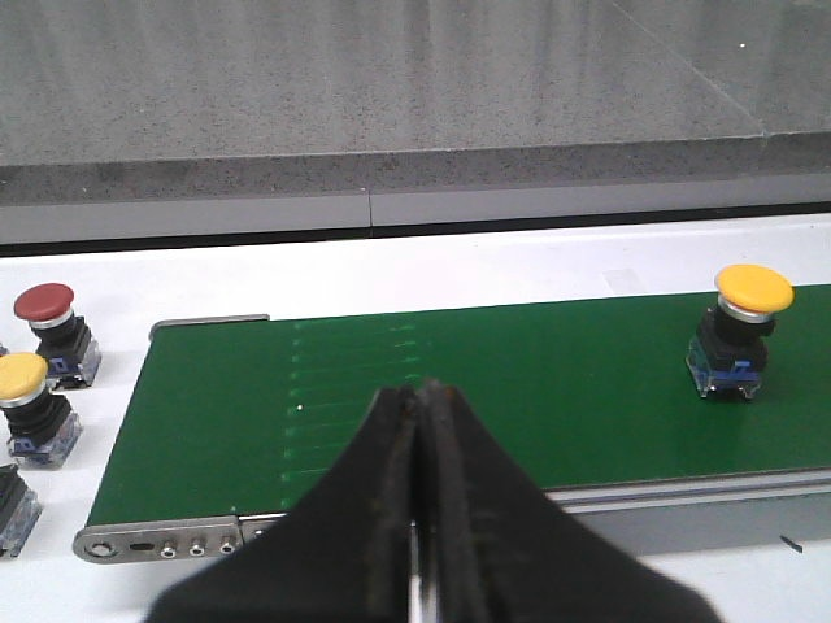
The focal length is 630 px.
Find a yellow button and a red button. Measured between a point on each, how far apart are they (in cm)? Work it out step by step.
Yellow button: at (755, 288), depth ~ 34.4 cm
Red button: at (44, 301), depth ~ 44.5 cm
Gap across the image ~ 43.9 cm
Depth gap = 44.5 - 34.4 = 10.1 cm
Distance = sqrt(gap across the image**2 + depth gap**2) = sqrt(43.9**2 + 10.1**2) = 45.0 cm
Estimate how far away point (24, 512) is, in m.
0.382
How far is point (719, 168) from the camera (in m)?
0.614
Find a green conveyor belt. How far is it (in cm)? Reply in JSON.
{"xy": [243, 409], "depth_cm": 37.7}
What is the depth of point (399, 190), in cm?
60.8
